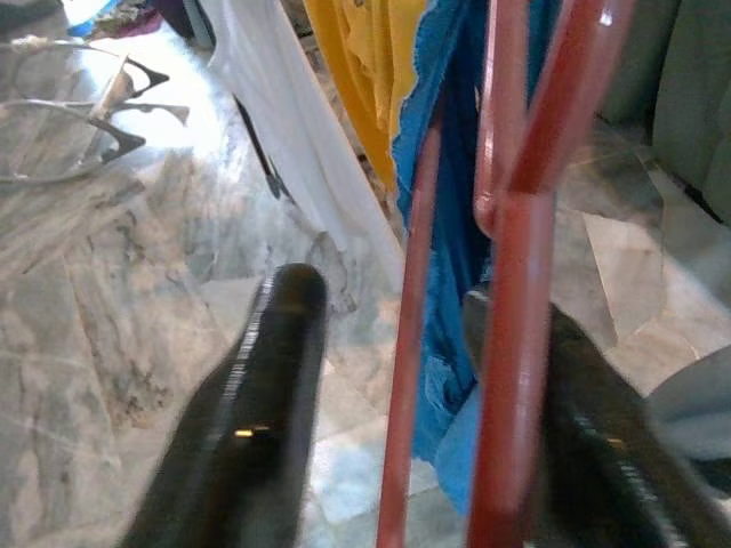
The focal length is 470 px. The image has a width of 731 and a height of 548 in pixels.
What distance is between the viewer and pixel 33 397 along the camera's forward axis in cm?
108.5

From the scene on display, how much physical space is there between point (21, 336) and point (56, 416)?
0.996 ft

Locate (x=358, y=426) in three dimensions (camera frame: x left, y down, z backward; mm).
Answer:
(24, 295, -889)

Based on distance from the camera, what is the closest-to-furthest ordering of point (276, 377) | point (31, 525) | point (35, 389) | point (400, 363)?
point (276, 377)
point (400, 363)
point (31, 525)
point (35, 389)

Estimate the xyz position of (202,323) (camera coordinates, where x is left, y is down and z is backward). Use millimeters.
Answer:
(395, 123, -1097)

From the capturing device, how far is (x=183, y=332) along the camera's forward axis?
1.095m

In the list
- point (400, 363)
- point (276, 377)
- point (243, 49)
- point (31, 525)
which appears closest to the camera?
point (276, 377)

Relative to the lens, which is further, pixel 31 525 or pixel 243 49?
pixel 31 525

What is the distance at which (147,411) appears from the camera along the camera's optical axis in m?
0.997

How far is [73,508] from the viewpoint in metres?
0.919

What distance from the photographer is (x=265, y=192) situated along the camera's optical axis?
4.302 ft

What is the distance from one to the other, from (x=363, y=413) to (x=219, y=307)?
448 millimetres

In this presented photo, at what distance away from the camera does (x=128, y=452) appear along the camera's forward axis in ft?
3.135

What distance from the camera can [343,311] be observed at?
40.59 inches

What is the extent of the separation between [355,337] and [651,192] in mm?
726

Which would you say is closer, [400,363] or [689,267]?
[400,363]

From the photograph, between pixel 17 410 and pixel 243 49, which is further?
pixel 17 410

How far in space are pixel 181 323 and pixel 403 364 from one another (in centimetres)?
109.7

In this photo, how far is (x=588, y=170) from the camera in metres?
1.104

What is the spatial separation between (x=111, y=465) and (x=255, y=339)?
3.559 feet

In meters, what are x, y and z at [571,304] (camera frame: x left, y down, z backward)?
(-0.401, 0.065, -0.935)

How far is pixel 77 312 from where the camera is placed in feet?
3.969

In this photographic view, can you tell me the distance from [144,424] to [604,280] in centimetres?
100.0
